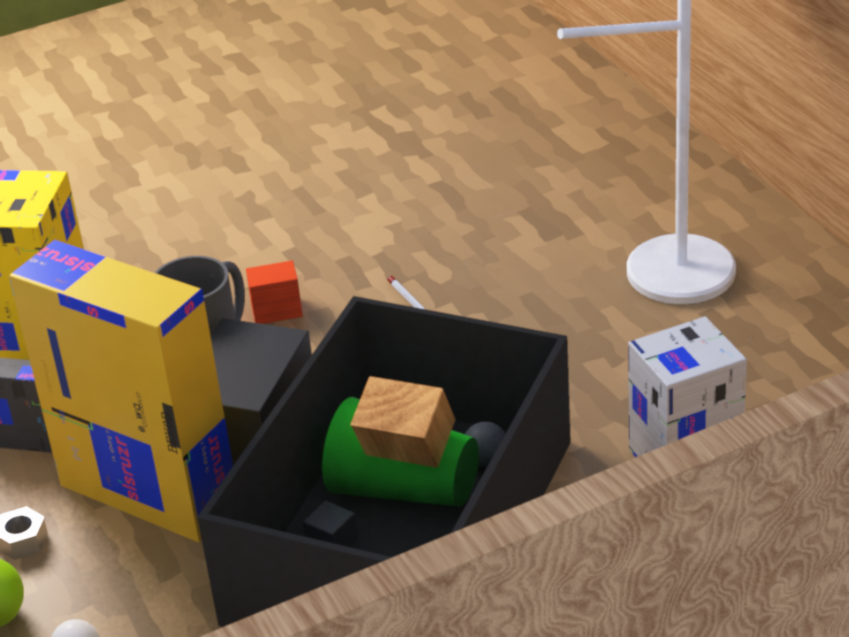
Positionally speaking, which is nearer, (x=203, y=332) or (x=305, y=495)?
(x=203, y=332)

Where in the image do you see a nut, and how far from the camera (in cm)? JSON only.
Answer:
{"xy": [25, 540], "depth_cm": 161.0}

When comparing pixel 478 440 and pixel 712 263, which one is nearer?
pixel 478 440

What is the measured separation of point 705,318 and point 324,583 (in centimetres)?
41.0

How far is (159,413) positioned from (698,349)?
0.45 m

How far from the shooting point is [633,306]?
1841mm

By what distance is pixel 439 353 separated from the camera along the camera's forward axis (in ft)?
5.50

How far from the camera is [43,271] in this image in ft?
5.09

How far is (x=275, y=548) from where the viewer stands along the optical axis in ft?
4.76

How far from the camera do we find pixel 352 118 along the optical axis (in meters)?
2.16

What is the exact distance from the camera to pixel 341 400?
1.69 metres

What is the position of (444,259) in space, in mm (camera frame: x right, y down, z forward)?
(20, -60, 1926)

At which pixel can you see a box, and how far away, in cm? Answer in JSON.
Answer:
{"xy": [682, 384], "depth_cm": 155.7}

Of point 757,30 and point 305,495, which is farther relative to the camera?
point 757,30

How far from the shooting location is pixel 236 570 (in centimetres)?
148.7

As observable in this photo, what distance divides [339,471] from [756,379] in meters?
0.41

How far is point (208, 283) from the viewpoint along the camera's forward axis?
1.78 meters

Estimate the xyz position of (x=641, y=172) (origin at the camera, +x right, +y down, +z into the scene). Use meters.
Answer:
(0.232, -0.155, 2.028)

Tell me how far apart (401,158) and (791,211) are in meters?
0.43
